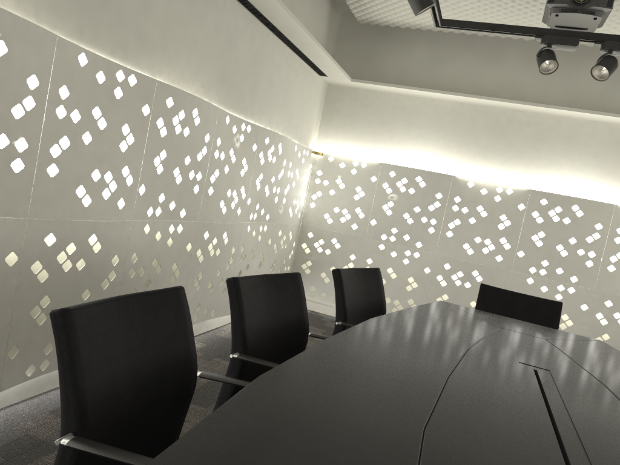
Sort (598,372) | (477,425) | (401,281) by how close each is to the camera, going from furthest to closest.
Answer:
(401,281), (598,372), (477,425)

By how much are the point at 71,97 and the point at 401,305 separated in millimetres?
3310

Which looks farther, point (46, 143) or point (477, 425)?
point (46, 143)

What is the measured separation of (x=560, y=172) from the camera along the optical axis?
4218 mm

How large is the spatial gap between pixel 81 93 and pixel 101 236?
0.60 meters

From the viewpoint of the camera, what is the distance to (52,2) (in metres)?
1.89

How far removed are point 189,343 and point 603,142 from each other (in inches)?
154

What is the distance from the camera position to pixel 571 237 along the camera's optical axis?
4069 millimetres

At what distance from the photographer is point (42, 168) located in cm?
192

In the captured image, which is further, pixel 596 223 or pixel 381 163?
pixel 381 163

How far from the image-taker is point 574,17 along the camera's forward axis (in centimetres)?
291

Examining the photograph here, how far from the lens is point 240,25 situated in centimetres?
314

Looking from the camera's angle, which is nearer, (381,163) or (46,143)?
(46,143)

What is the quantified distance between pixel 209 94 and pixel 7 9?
1324mm

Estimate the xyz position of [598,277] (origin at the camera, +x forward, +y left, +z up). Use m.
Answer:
(4.01, -2.16, -0.33)

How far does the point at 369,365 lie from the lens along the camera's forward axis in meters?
1.35

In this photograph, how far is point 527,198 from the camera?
13.7ft

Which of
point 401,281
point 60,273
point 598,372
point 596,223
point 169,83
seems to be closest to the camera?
point 598,372

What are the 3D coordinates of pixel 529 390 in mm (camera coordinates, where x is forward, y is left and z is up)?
(1416, -579, -418)

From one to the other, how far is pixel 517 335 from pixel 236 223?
193 centimetres

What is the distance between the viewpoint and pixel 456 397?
124cm

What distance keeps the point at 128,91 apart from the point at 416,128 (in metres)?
2.84

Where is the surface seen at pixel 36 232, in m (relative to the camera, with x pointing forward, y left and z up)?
(1.96, 1.00, 0.00)
